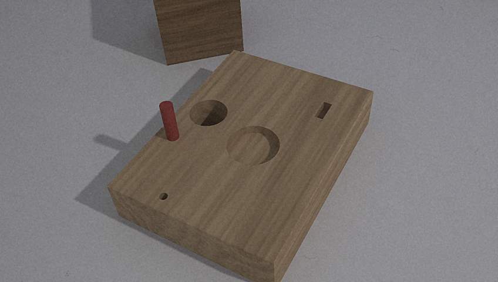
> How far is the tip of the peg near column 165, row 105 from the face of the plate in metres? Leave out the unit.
0.024
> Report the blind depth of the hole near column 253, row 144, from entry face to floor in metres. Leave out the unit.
0.006
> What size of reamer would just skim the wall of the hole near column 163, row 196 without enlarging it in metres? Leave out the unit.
0.004
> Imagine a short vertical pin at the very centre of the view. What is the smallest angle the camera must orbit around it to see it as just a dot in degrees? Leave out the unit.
44
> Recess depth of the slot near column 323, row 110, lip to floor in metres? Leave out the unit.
0.005
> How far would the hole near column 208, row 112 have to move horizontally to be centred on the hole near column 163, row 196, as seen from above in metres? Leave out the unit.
0.063
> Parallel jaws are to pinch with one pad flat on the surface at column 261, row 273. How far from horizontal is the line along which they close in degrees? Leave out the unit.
0
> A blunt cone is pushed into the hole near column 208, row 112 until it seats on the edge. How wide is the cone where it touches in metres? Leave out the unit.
0.022
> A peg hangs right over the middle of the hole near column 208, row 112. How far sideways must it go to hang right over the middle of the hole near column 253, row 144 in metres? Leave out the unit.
0.037
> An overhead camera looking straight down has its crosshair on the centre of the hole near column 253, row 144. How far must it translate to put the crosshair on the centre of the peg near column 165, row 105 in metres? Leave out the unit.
0.045
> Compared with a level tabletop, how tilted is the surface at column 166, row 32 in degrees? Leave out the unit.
90
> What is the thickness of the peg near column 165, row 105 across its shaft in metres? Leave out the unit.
0.007
